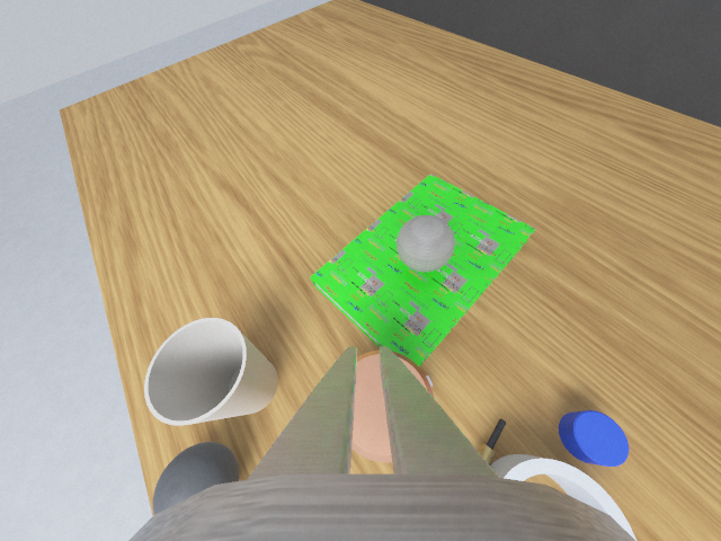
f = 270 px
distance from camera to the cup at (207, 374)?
around 11.3 in
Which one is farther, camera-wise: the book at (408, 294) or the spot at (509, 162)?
the spot at (509, 162)
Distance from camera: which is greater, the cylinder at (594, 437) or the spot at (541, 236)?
the spot at (541, 236)
